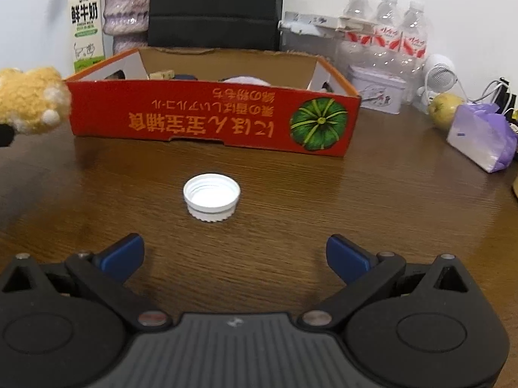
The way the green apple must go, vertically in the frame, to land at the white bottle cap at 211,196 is down.
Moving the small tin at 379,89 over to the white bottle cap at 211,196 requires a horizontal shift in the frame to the left.
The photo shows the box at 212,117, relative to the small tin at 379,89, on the left.
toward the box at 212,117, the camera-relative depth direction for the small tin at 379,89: closer
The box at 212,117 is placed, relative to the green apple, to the left in this shot.
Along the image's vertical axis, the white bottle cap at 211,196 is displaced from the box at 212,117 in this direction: down.
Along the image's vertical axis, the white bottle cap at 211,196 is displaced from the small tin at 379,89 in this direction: down.
